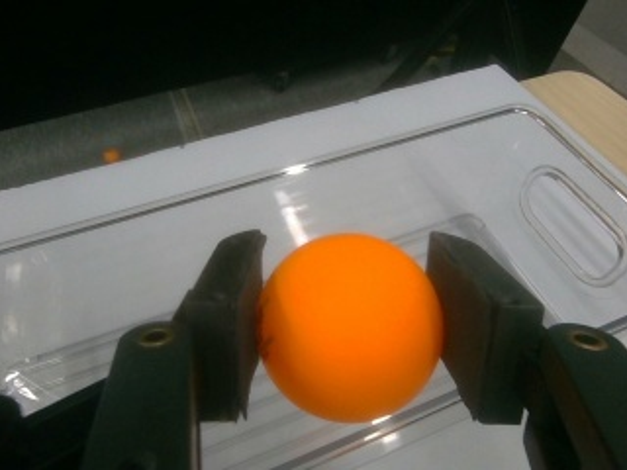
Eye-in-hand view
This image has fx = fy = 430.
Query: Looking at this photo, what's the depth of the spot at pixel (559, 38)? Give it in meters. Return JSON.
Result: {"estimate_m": 1.122}
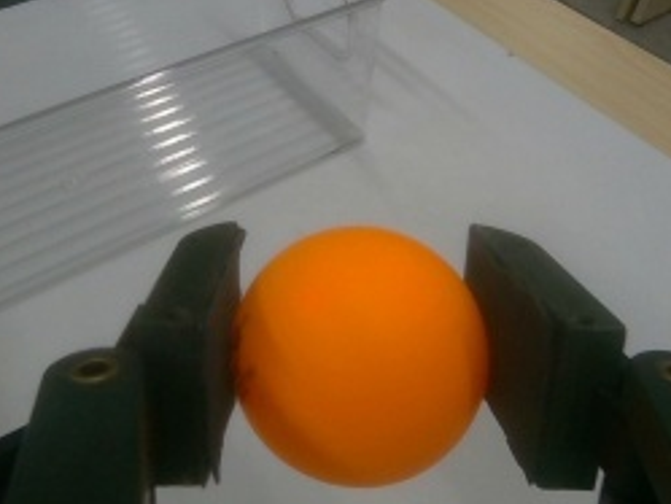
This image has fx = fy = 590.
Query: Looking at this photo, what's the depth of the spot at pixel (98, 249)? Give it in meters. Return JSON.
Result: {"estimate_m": 0.226}
